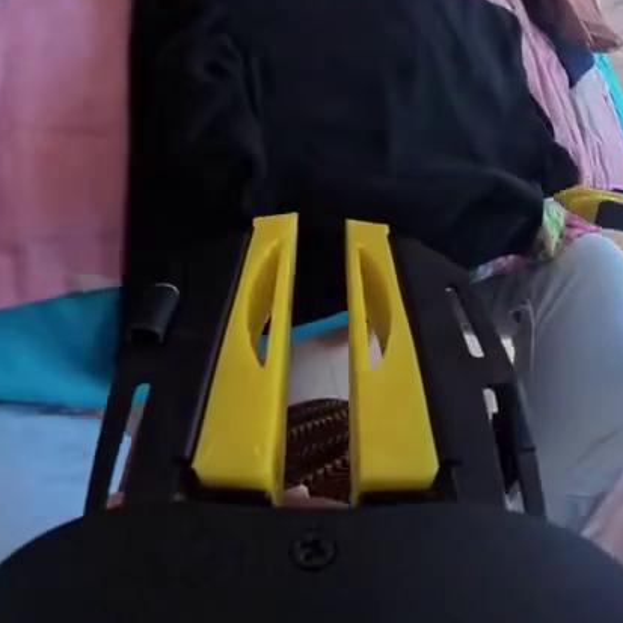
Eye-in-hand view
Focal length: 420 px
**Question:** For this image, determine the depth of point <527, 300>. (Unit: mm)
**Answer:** 541mm

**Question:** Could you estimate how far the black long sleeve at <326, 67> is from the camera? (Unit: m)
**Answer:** 0.27m

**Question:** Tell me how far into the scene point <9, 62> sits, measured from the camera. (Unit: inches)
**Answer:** 6in

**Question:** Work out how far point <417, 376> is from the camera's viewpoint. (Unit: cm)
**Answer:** 8cm

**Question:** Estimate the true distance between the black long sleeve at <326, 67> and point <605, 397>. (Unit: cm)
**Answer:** 41cm

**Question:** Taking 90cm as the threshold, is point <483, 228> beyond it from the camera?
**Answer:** no

